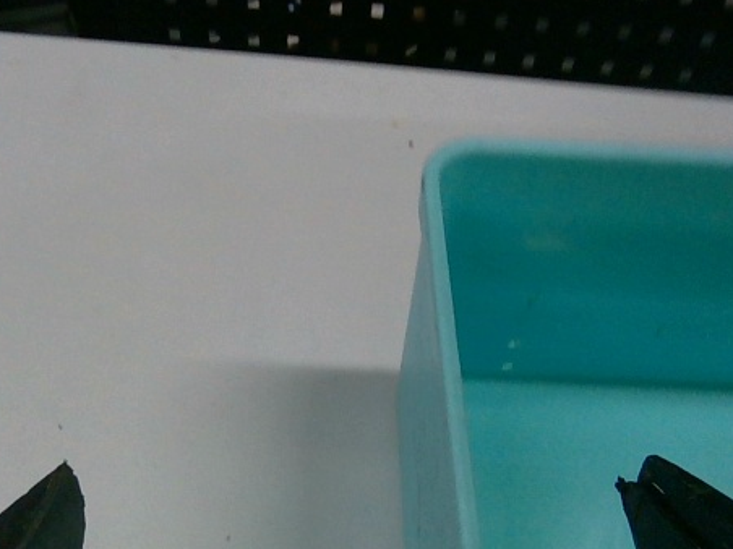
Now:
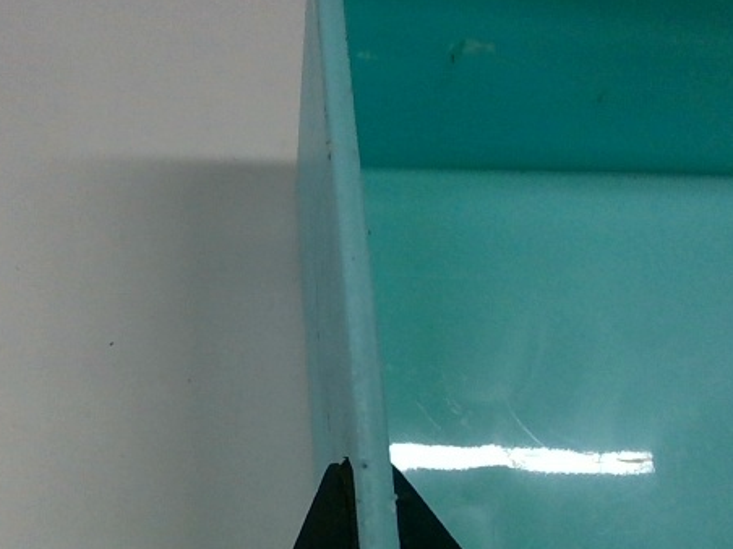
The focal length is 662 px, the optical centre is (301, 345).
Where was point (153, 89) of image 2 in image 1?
[279, 330]
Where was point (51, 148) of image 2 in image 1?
[196, 375]
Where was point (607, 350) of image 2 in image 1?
out of view
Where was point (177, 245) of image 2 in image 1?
[293, 463]
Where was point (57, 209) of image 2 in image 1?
[198, 427]
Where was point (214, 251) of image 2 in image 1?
[324, 470]
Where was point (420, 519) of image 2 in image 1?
on the gripper
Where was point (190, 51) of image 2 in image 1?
[311, 299]
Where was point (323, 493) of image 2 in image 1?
on the gripper
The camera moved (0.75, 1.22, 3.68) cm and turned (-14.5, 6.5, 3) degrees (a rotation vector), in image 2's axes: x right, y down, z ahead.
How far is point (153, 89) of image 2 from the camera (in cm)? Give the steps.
Match in image 1: (279, 330)
Lens distortion: small
With the camera's turn undone = (279, 330) rotated by (14.5, -6.5, -3) degrees = (195, 160)
Disparity in y = 160 - 89 = 71 px
Pixels from centre = 160 - 345 = -185 px
Depth = (focal length * move down - pixels from centre * move ahead) / disparity = (662 * 1.22 - (-185) * 3.68) / 71 = (807.64 - (-680.8)) / 71 = 1488.44 / 71 = 21.0 cm
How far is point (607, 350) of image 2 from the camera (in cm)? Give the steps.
Match in image 1: out of view, so can't triangulate
Estimated depth ~ 18.5 cm
